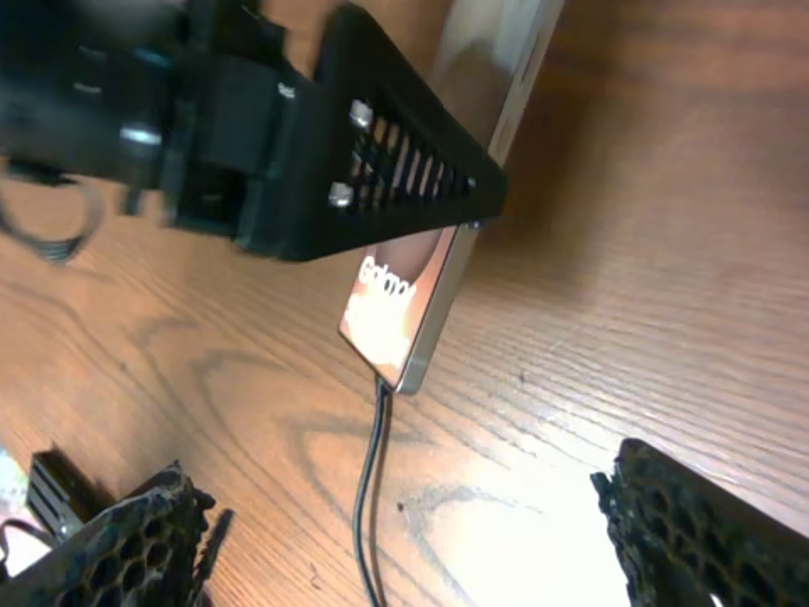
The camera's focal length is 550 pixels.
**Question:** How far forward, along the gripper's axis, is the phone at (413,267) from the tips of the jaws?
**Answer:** About 4.8in.

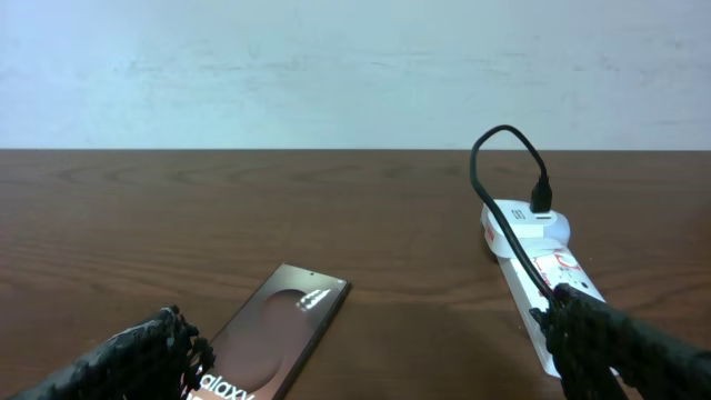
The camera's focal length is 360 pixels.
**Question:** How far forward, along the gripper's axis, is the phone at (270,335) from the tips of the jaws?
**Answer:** About 5.6in.

